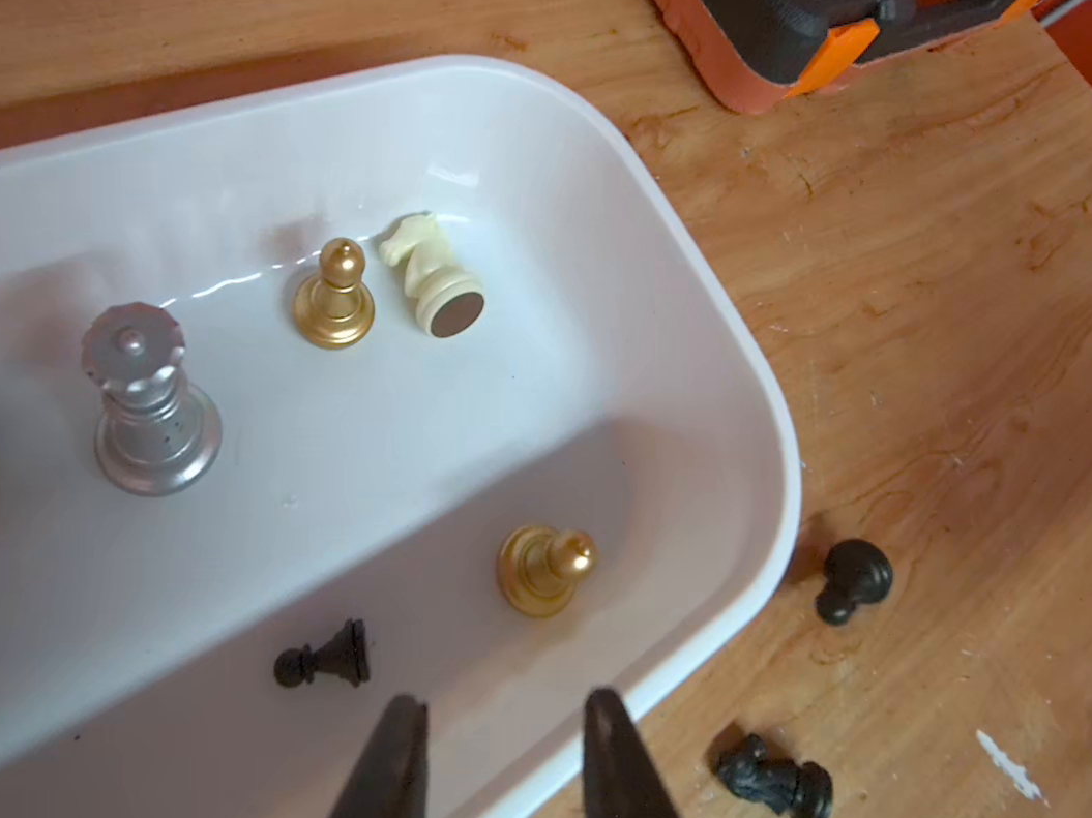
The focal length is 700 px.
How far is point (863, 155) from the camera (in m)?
0.354
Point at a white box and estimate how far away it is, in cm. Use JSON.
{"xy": [781, 418], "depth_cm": 18.8}
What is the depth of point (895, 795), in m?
0.225
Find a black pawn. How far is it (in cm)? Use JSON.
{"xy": [321, 659], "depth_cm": 18.1}
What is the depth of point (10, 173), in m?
0.150
